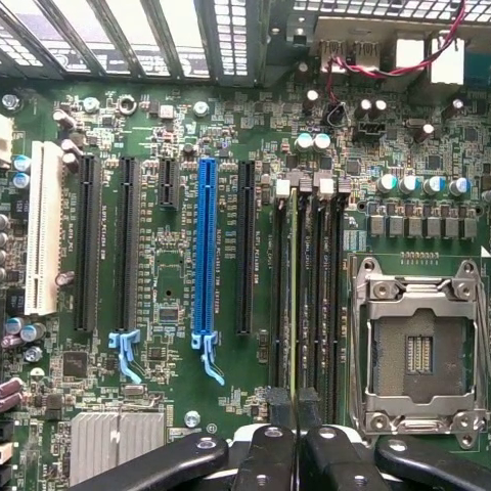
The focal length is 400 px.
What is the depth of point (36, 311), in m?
0.195
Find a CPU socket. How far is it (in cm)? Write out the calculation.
Pixel: (418, 353)
Endpoints: (422, 433), (424, 278)
Span in pixels = √((424 - 422)² + (433 - 278)²) = 155 px
Actual span ≈ 8.3 cm
Depth = focal length × actual span / span in pixels = 400 × 8.3 / 155 = 21.4 cm
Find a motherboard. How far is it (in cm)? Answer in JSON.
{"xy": [437, 134], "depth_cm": 22.6}
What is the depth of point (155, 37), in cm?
17.5
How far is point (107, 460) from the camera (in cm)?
20.1
